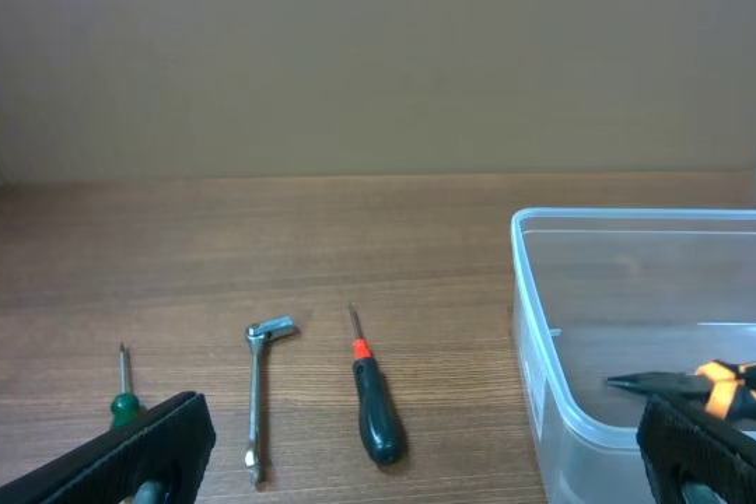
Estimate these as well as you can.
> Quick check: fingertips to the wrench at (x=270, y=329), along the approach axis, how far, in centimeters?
21.6 centimeters in the pointing direction.
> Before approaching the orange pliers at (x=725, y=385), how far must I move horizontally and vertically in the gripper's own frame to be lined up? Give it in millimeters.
The gripper should go 188 millimeters right and 129 millimeters down.
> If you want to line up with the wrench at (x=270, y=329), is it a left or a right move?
Left, that's it.
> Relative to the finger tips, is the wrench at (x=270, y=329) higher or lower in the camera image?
In the camera image, the wrench at (x=270, y=329) appears higher than the finger tips.
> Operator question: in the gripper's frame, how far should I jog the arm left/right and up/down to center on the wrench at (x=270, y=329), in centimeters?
The alignment correction needed for the wrench at (x=270, y=329) in the tool frame is 12.2 centimeters left and 13.4 centimeters down.
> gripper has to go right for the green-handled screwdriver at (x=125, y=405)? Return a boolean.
false
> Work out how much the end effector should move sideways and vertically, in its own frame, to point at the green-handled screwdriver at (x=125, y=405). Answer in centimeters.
Shift 19.2 centimeters left and 13.9 centimeters down.
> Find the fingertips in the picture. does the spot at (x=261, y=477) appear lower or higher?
In the picture, the spot at (x=261, y=477) appears lower than the fingertips.
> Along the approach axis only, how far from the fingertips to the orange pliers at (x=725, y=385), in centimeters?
15.0 centimeters from the fingertips.
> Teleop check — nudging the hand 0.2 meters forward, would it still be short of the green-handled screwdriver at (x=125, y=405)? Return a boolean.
false
